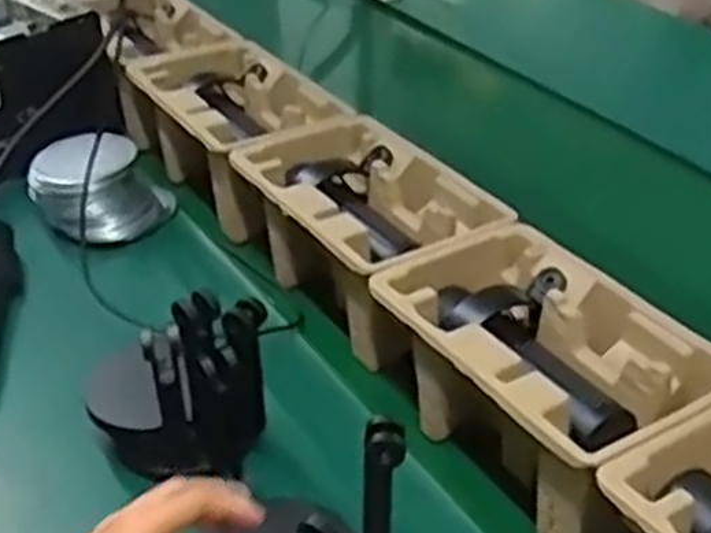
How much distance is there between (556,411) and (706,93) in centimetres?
103.1

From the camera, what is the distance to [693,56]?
148.8 cm

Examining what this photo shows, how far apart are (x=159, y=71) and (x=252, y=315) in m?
0.438

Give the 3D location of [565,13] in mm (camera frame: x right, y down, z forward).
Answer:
(349, -422, 1646)

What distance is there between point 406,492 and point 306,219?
0.238 m

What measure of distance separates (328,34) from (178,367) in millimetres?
1360

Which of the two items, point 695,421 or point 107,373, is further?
point 107,373

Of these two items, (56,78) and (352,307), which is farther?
(56,78)

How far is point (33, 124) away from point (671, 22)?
986 millimetres

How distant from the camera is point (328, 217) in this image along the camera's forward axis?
0.762 meters

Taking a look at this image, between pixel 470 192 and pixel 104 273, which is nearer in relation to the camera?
pixel 470 192

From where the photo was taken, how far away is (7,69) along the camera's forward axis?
969mm

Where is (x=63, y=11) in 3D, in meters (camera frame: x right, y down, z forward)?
(-0.300, -0.262, 1.031)

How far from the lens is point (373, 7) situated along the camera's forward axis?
5.086ft

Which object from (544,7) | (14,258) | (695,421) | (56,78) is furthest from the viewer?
(544,7)

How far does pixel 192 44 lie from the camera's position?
42.78 inches

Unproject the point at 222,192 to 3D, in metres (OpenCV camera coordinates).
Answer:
(-0.120, -0.067, 0.901)

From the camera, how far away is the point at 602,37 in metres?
1.607

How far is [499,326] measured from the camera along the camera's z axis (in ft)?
2.265

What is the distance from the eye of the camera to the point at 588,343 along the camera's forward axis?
690mm

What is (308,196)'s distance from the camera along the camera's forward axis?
0.811 m

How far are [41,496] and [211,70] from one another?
514 mm

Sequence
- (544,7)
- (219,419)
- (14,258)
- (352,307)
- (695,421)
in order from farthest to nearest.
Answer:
(544,7) → (14,258) → (352,307) → (219,419) → (695,421)
